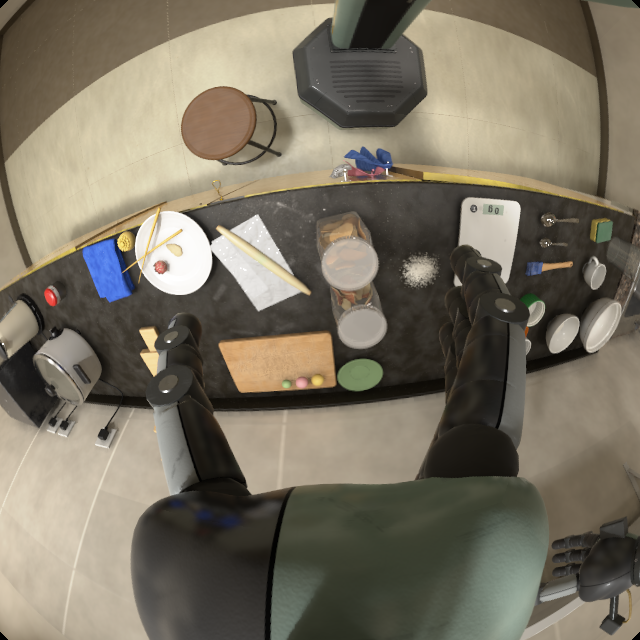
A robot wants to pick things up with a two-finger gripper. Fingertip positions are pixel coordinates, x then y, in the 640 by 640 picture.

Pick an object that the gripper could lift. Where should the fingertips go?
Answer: [[539, 232], [554, 205]]

